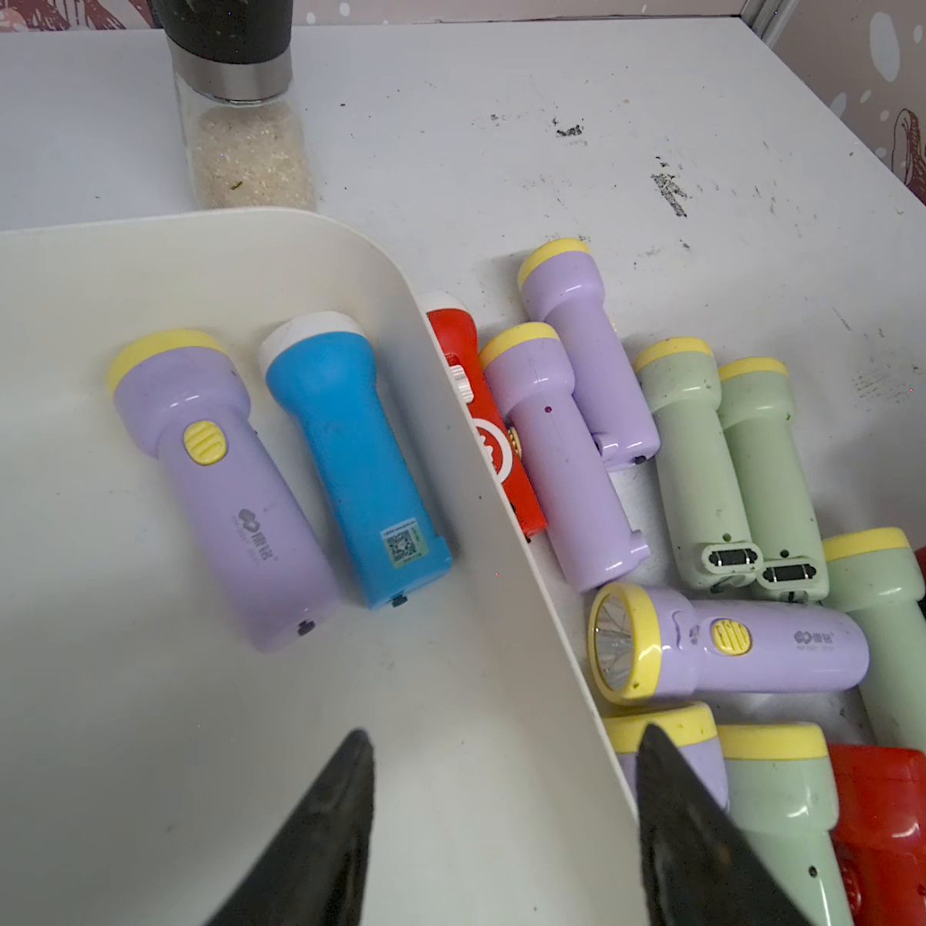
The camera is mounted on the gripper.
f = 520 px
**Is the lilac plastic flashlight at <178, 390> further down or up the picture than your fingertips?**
The lilac plastic flashlight at <178, 390> is further up in the picture.

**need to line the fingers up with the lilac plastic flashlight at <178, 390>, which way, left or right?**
Left, judging by the image.

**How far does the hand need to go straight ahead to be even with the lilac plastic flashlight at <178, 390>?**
Roughly 12.3 centimeters.

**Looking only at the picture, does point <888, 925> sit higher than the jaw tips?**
No.

